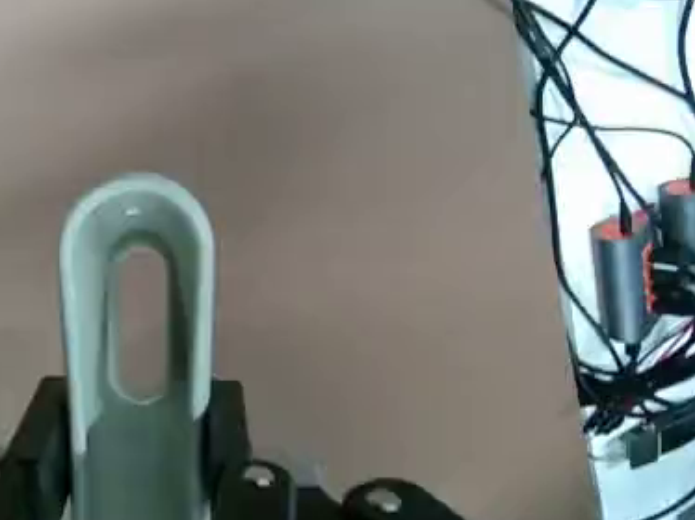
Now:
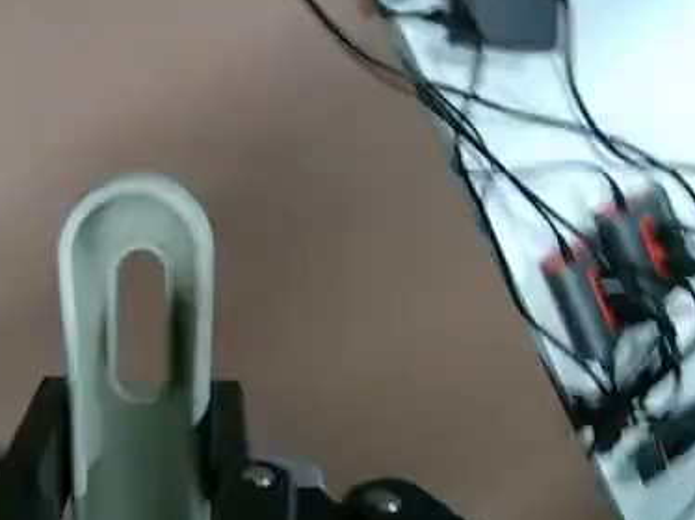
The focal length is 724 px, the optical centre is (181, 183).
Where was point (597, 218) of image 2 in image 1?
[664, 192]
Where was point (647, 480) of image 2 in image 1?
[636, 466]
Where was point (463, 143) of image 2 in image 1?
[548, 85]
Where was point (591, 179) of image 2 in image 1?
[672, 150]
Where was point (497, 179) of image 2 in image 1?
[573, 130]
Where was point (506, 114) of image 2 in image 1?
[603, 60]
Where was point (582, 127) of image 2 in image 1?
[678, 91]
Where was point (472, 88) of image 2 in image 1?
[575, 22]
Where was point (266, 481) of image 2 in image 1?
on the gripper
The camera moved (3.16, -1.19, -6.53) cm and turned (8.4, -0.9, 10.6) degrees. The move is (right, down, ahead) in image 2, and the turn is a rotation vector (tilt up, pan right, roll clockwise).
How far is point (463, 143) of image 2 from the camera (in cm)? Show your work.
In image 1: (548, 85)
Lens distortion: small
Corrected for the turn = (548, 85) rotated by (-8.4, 0.9, -10.6) degrees = (542, 125)
Shift in x = 542 - 463 = 79 px
Pixels from centre = 542 - 181 = 361 px
Depth = (focal length · move right - pixels from centre · move ahead) / shift = (724 · 3.16 - 361 · (-6.53)) / 79 = (2287.84 - (-2357.33)) / 79 = 4645.17 / 79 = 58.8 cm
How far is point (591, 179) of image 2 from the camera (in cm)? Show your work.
In image 1: (672, 150)
Lens distortion: small
Corrected for the turn = (672, 150) rotated by (-8.4, 0.9, -10.6) degrees = (681, 164)
Shift in x = 681 - 591 = 90 px
Pixels from centre = 681 - 181 = 500 px
Depth = (focal length · move right - pixels from centre · move ahead) / shift = (724 · 3.16 - 500 · (-6.53)) / 90 = (2287.84 - (-3265)) / 90 = 5552.84 / 90 = 61.7 cm
